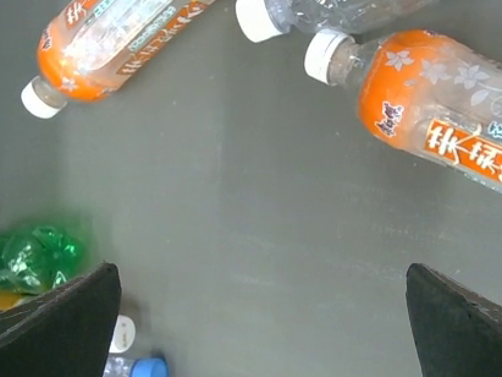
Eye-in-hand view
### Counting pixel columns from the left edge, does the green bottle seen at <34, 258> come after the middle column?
No.

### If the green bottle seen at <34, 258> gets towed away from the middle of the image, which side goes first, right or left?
Left.

